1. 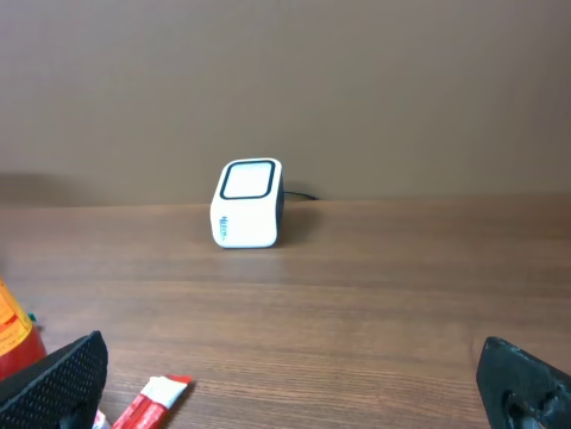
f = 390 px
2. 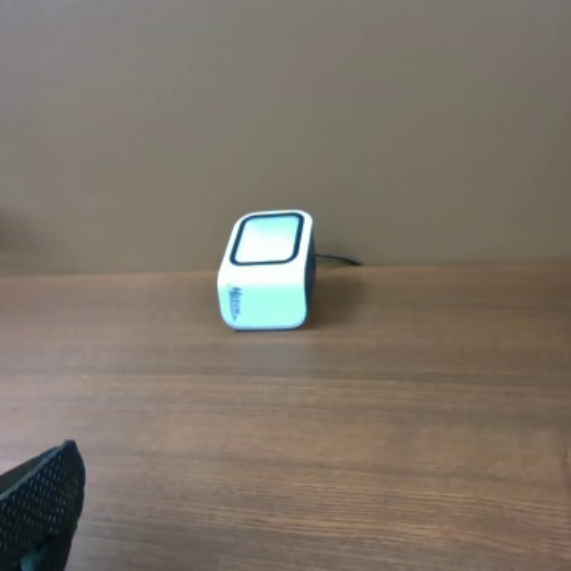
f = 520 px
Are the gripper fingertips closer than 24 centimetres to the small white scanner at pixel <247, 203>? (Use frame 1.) No.
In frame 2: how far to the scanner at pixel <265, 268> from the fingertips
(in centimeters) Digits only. 42.3
